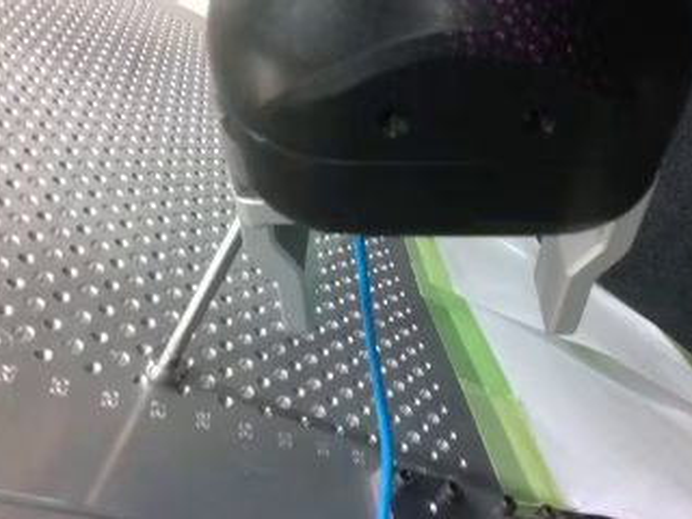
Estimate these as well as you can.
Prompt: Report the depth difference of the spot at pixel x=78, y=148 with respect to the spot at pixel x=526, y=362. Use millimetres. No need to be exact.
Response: -85 millimetres

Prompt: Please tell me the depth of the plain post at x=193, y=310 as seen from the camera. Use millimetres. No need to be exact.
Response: 287 millimetres

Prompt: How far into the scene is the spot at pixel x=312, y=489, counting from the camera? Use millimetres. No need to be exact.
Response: 292 millimetres

